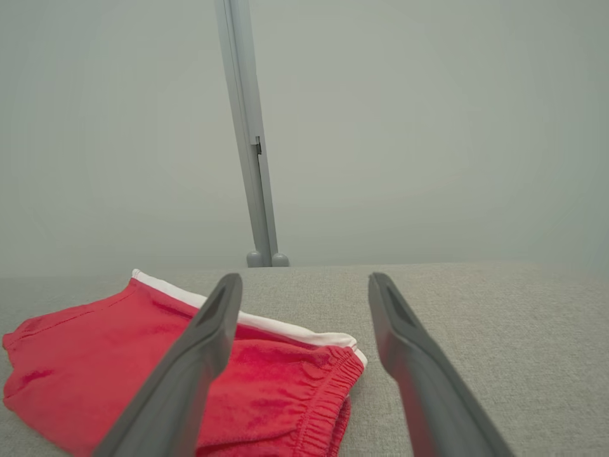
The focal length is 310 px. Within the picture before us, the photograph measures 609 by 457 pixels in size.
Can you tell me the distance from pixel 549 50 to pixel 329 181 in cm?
43.5

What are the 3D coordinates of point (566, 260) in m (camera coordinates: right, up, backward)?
(0.576, -0.070, -0.677)

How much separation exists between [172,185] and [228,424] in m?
0.646

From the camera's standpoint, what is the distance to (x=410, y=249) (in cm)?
71.0

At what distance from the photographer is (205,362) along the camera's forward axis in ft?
0.240

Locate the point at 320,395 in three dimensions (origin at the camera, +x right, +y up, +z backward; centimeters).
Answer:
(1.0, -10.0, -17.9)

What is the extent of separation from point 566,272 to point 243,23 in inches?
24.96

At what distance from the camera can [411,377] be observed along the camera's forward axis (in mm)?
69

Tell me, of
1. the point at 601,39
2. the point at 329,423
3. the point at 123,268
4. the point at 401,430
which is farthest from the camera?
the point at 123,268

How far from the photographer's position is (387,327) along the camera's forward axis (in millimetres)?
82

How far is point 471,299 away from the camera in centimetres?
32.7

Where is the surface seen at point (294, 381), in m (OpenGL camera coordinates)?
(-0.006, -0.098, -0.193)

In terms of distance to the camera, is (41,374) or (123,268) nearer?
(41,374)

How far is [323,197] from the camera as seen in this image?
682 mm

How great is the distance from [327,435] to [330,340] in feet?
0.223

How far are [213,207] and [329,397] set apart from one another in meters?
0.615

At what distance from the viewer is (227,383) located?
0.194 metres

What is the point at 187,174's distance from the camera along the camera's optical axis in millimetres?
705

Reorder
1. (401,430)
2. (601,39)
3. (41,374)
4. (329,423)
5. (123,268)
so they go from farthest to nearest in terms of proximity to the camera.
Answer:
(123,268) > (601,39) > (41,374) > (401,430) > (329,423)

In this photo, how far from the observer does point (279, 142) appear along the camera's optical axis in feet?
2.122

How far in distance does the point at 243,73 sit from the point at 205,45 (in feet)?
0.277

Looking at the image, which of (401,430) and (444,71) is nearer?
(401,430)

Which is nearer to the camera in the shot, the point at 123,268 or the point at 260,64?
the point at 260,64
